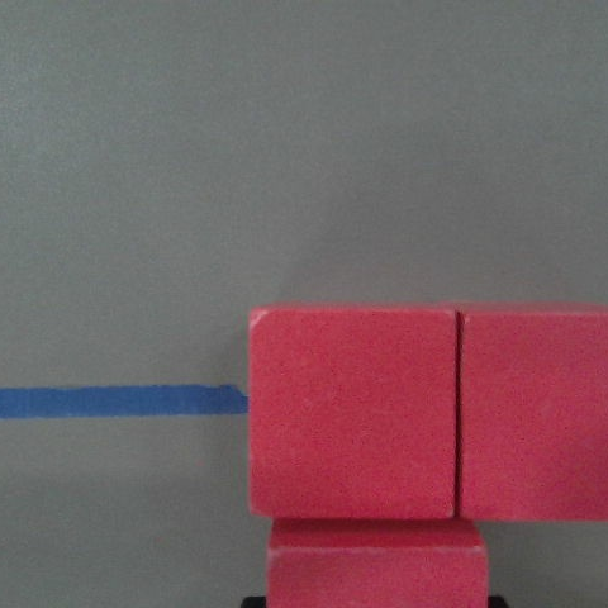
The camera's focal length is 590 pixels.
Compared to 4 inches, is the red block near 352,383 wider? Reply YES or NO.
NO
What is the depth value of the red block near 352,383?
About 5.5 inches
